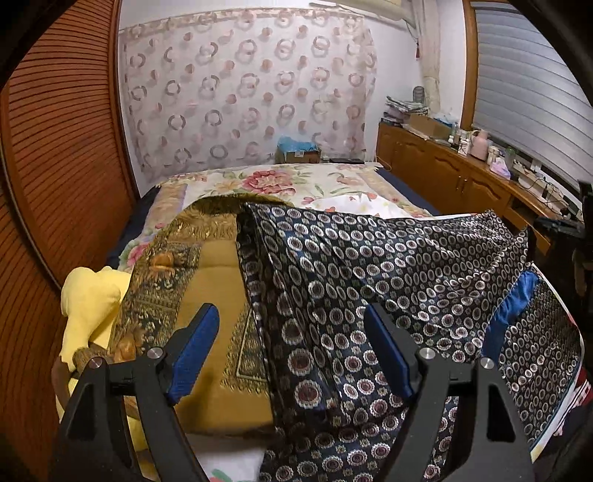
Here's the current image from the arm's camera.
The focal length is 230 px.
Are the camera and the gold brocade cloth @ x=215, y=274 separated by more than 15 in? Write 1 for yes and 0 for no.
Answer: 0
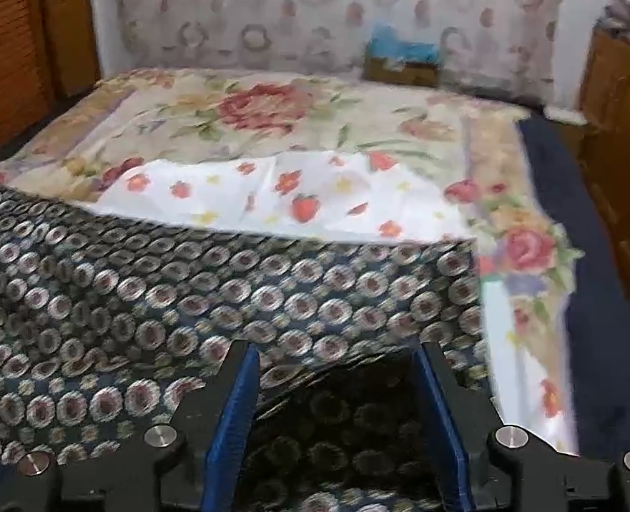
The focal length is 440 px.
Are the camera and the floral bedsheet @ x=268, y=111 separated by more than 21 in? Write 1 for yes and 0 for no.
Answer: 1
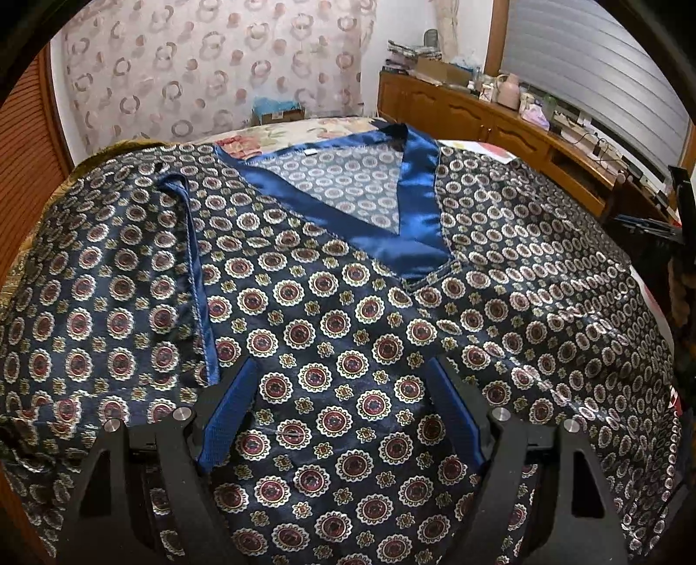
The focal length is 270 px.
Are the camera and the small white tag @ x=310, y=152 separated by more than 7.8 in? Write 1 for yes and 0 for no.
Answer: 1
